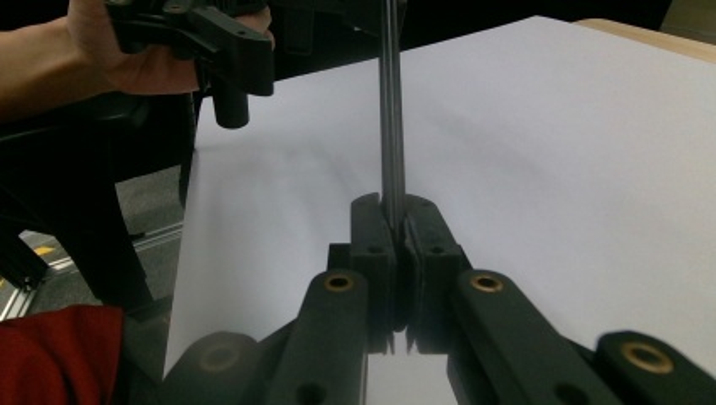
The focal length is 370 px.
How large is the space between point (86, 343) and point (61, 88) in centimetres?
19.7

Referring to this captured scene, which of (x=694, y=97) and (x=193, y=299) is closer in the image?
(x=193, y=299)

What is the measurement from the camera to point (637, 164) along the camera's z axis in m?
0.257

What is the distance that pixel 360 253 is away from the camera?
0.258ft

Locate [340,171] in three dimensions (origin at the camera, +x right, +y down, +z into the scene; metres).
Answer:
(-0.014, -0.025, 0.306)

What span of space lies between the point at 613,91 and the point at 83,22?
0.420 meters

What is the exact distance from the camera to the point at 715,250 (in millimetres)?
195

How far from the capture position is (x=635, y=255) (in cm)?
20.0

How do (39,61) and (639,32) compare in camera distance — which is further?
(639,32)

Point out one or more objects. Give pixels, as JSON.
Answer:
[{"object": "dark handle", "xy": [389, 127]}]

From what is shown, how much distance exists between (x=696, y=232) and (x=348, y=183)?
0.218 meters

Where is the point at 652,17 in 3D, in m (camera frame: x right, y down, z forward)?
(0.848, -0.529, 1.048)

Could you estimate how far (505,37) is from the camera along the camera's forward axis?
1.596ft

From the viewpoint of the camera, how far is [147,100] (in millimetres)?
371

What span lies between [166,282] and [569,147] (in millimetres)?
1130

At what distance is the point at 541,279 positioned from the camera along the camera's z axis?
198 millimetres

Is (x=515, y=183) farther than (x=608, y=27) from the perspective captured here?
No

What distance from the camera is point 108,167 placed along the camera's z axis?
0.390 metres
